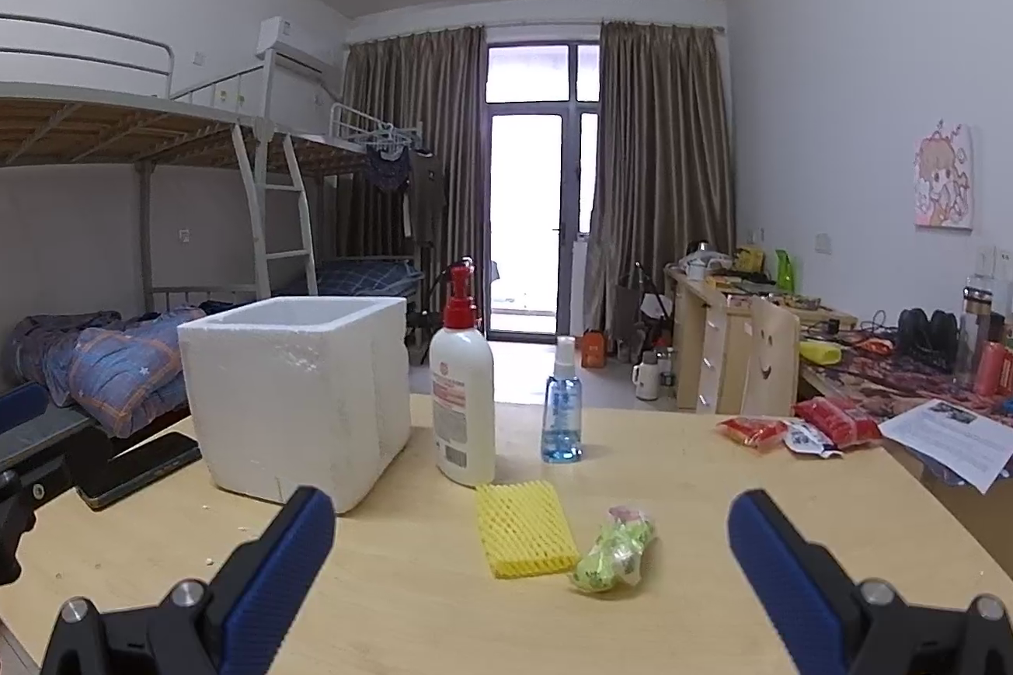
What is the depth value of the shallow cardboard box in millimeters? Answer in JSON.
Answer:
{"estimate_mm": null}
Guess how far the black phone is from the lens. Measure in millimeters. Answer in JSON.
Answer:
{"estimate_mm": 367}
Where in the image do you see a small blue spray bottle, and how far from the camera (in millimeters)? Answer in JSON.
Answer:
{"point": [561, 408], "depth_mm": 468}
For this image, determine the depth of the lotion pump bottle. Measure in millimeters. Answer in JSON.
Answer:
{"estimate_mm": 402}
